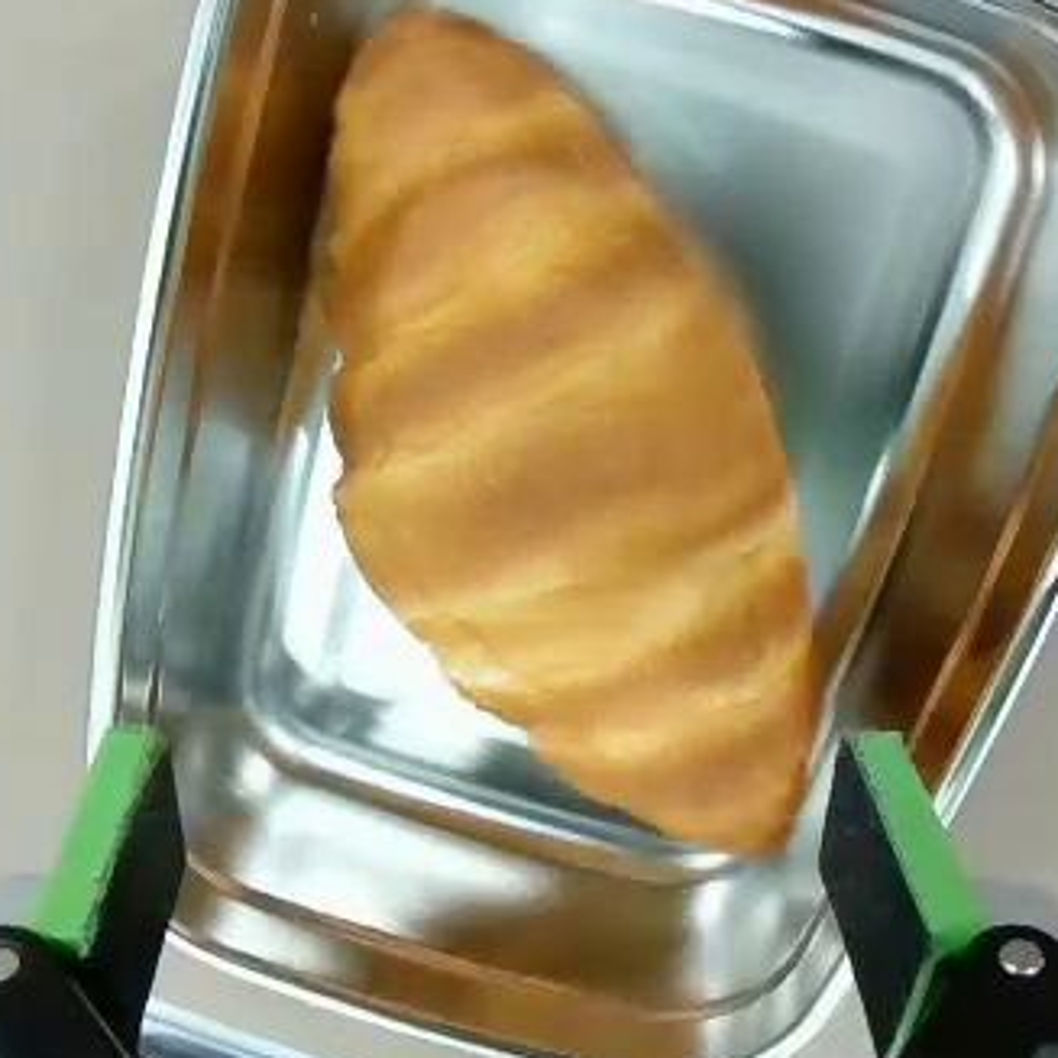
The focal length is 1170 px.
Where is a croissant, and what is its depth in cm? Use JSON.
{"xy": [561, 483], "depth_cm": 15.9}
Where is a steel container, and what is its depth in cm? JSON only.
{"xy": [1046, 192], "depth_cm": 16.5}
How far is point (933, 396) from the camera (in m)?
0.186
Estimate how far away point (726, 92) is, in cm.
17.8
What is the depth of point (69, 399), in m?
0.218
